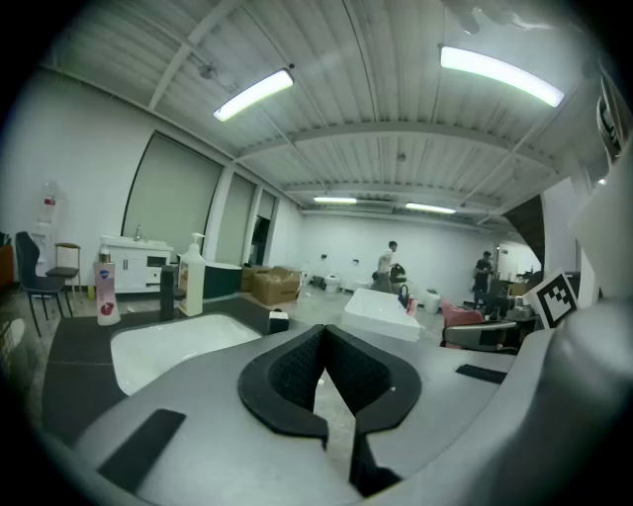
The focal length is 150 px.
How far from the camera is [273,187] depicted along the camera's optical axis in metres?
3.962

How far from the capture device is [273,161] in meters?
2.944

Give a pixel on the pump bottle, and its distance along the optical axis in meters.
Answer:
(192, 277), 0.427 meters

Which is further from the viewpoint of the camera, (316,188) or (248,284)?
(316,188)

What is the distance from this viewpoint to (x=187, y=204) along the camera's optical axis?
7.016 ft

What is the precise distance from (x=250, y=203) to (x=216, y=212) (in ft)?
3.453

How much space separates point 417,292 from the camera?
3.970m

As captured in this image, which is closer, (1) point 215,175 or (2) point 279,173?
(1) point 215,175

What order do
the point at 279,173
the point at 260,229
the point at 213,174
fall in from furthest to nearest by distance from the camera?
the point at 260,229 → the point at 279,173 → the point at 213,174

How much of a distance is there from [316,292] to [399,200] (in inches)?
135.14

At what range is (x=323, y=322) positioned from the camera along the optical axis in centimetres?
227.6

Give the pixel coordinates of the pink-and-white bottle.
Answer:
(107, 294)

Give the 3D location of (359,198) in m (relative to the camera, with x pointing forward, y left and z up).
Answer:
(4.089, -1.092, 1.572)

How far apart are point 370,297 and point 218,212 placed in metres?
3.240

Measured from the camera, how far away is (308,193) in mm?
4461

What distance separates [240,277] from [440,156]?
4.148 meters

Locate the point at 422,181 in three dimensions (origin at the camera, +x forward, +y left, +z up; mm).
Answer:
(2620, -2118, 1501)

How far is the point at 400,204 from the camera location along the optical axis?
3591 mm

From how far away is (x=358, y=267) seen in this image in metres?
4.699
